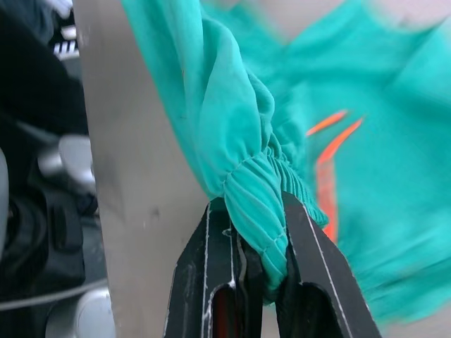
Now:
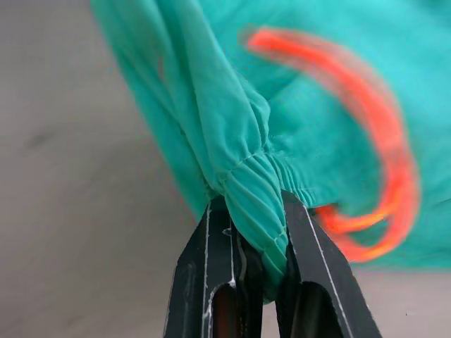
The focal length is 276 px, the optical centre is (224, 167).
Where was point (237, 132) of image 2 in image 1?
moved
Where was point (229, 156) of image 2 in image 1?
moved
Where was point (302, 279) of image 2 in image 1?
on the gripper
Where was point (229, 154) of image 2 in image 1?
moved
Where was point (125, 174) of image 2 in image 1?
hidden
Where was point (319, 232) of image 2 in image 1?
on the gripper
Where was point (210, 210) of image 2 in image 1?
on the gripper
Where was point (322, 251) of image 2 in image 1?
on the gripper
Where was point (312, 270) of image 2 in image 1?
on the gripper
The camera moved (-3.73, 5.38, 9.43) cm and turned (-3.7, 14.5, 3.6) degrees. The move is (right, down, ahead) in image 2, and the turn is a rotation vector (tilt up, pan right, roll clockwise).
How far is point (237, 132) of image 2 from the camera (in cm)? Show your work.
In image 1: it moved, so can't triangulate
Depth: about 7.5 cm
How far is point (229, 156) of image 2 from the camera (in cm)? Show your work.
In image 1: it moved, so can't triangulate
Depth: about 7.3 cm
